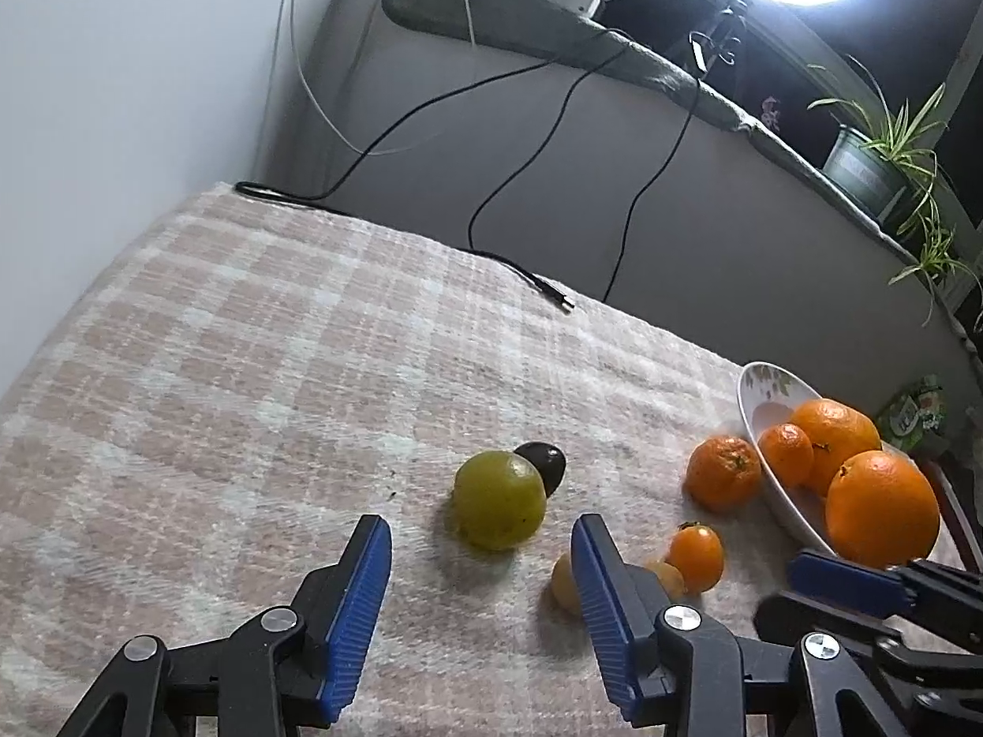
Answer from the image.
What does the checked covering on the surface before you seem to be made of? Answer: It seems to be made of woven fabric.
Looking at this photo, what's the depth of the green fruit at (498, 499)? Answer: 15.6 cm
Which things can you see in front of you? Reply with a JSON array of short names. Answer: ["round green fruit", "small dark oval fruit", "orange fruits", "small tan round items", "bowl", "checked cloth", "black cables", "potted plant", "gripper fingers"]
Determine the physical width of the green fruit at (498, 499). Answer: 3.3 cm
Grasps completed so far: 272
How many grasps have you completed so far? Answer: I have completed 272 grasps so far.
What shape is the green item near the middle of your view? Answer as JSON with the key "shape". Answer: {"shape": "round"}
